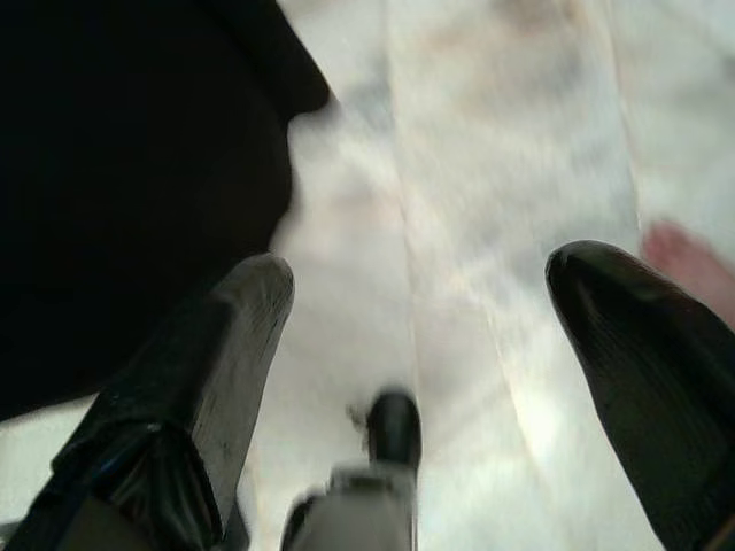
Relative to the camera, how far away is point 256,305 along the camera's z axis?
79mm

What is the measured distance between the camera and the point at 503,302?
0.65m

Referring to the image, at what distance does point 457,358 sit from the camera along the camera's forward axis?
632mm

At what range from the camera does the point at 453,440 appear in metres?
0.61

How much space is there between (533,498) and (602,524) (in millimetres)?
87

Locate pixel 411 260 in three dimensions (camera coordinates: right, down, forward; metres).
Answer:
(0.065, -0.014, 0.662)

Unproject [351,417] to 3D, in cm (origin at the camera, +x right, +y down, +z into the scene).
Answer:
(-1.9, 20.3, 64.0)

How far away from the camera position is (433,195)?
2.190 ft

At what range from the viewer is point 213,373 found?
0.06 metres

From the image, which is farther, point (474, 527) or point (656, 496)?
point (474, 527)

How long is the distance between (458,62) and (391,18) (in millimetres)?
124

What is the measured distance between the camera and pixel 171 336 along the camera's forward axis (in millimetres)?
66

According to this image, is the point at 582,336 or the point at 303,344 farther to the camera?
the point at 303,344

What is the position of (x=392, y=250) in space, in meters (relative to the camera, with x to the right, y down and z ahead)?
(0.038, -0.027, 0.666)

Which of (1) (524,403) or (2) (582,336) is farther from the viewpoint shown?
(1) (524,403)

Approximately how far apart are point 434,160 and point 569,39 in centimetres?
26.1

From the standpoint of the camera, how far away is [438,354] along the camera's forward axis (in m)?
0.64

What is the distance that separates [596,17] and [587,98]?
0.12 m

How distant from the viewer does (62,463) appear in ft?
0.20

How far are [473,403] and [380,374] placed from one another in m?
0.13

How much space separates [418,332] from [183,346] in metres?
0.59
